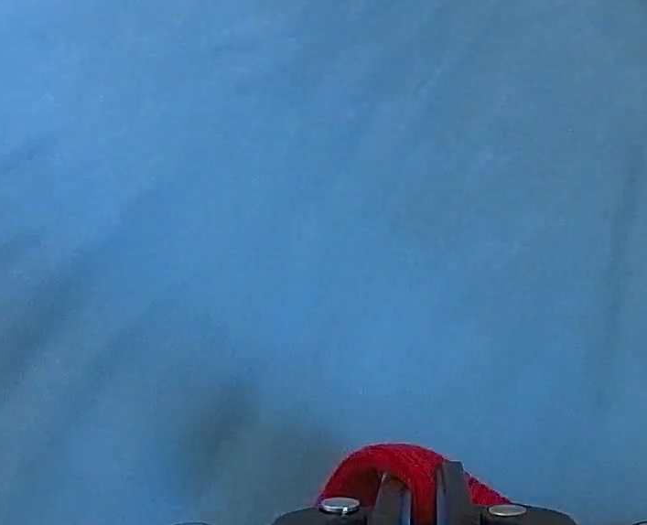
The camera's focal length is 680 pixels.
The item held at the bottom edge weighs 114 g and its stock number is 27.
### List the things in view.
Blue cloth, red fuzzy item, black gripper jaws

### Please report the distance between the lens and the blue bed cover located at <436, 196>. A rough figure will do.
334 millimetres

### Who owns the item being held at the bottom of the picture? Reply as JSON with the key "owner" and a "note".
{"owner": null, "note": "The photo can't tell who owns it."}

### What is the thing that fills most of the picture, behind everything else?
A blue cloth

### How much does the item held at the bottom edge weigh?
It weighs 114 g.

